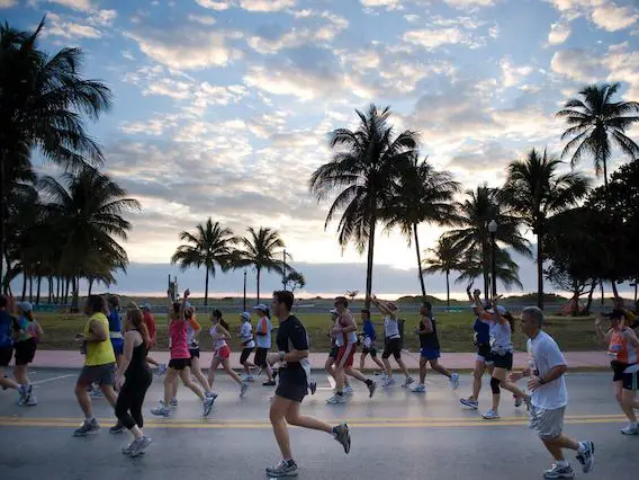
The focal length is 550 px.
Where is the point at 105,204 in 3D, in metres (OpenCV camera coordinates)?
(-15.22, -2.52, 39.51)

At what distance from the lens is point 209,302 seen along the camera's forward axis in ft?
246

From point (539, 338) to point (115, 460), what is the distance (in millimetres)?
4773

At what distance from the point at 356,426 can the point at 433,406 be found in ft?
7.31

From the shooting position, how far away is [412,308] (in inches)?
2172

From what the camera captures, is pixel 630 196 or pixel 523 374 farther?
pixel 630 196

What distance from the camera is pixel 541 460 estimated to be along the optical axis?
616 cm

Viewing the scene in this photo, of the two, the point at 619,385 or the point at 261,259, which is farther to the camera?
the point at 261,259

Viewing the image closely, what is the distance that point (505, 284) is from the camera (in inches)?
2151

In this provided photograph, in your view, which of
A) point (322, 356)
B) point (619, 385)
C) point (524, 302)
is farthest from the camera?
point (524, 302)

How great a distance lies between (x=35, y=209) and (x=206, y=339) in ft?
67.4

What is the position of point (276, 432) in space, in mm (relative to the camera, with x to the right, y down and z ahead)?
(-439, 1947, 5596)

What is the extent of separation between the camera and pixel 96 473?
5641 mm

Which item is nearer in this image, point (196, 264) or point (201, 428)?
point (201, 428)

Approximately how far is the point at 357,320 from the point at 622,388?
24681 millimetres

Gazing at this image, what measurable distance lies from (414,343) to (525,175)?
1892 cm

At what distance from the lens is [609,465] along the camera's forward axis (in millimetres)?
5918

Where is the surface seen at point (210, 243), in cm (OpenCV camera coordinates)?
(-1149, 42, 5861)

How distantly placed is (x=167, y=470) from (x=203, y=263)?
53.9 m

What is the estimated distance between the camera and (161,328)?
25516mm

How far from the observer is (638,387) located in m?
7.69

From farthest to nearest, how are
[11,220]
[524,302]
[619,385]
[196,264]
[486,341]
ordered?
1. [524,302]
2. [196,264]
3. [11,220]
4. [486,341]
5. [619,385]

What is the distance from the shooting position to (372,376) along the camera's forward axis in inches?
533
